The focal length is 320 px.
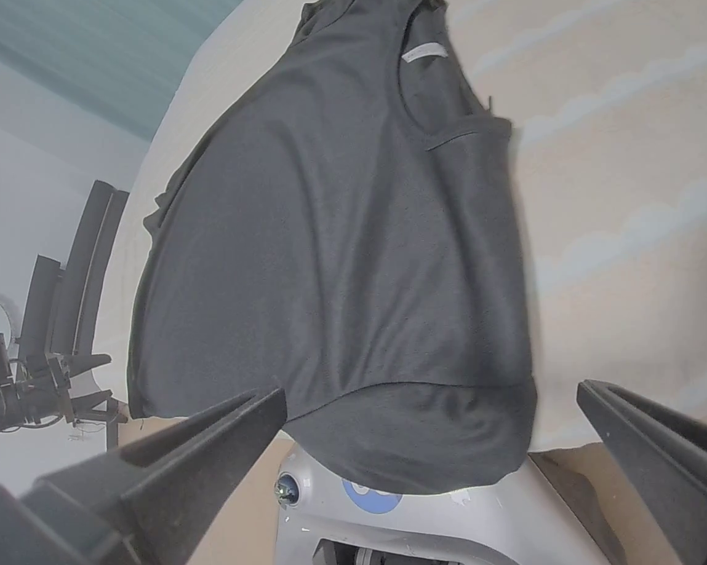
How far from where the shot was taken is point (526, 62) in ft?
0.498

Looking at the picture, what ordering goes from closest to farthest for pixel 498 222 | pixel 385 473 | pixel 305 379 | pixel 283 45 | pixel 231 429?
pixel 231 429 < pixel 498 222 < pixel 385 473 < pixel 305 379 < pixel 283 45

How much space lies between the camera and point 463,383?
0.143 m

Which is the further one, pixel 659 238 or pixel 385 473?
pixel 385 473

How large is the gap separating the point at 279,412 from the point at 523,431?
101 mm

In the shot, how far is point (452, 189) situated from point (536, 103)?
0.073m

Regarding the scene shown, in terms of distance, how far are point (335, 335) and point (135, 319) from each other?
465 millimetres

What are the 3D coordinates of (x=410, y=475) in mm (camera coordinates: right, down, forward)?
(26, 105, 159)

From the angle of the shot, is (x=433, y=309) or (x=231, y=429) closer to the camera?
(x=231, y=429)

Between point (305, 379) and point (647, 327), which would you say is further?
point (305, 379)

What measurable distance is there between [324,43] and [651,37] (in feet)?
1.114

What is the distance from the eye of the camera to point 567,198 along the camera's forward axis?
126 mm

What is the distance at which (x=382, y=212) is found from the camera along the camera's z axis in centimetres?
20.1

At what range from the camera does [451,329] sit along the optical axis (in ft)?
0.502

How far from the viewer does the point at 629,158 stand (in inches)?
4.14

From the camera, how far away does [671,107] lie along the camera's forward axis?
0.090 m

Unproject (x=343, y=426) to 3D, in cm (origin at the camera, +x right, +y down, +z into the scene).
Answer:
(-0.8, 8.6, 18.8)

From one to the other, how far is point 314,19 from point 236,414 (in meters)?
0.483

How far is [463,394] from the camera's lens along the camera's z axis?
0.142 m

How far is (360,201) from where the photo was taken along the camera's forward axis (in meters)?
0.216

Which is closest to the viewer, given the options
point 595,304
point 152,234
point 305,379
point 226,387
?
point 595,304

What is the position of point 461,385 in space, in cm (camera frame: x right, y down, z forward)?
(4.9, 5.0, 14.4)

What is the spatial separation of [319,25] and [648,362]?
0.479m
